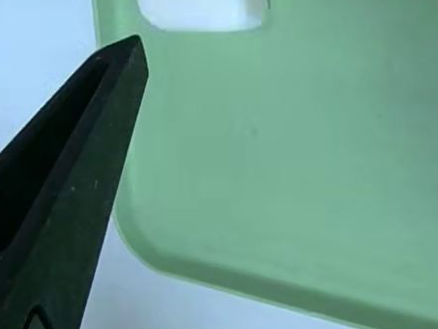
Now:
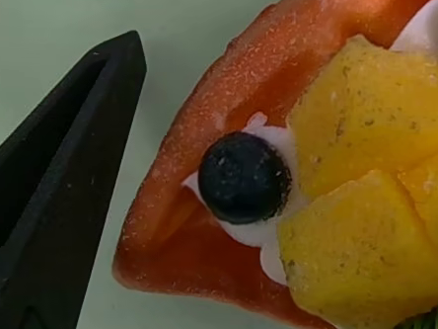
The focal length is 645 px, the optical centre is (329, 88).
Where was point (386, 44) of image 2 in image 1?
out of view
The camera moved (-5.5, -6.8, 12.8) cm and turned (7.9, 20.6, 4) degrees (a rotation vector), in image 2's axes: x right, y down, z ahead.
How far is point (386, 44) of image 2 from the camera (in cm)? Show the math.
Same point in image 1: out of view, so can't triangulate
Depth ≈ 9.6 cm
